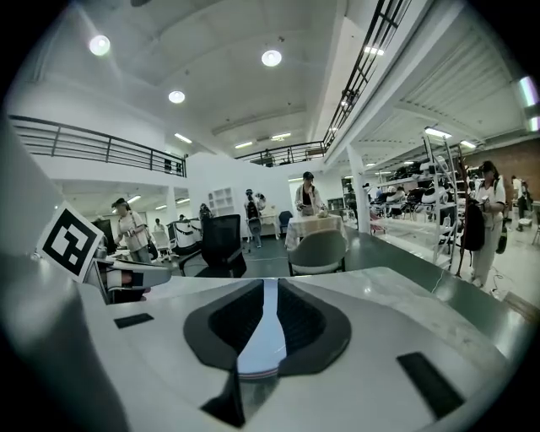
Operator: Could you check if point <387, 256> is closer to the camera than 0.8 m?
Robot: no
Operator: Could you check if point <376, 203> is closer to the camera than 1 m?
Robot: no
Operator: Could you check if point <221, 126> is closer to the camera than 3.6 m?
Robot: no
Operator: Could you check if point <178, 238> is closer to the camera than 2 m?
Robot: no
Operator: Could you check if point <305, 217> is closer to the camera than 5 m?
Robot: yes
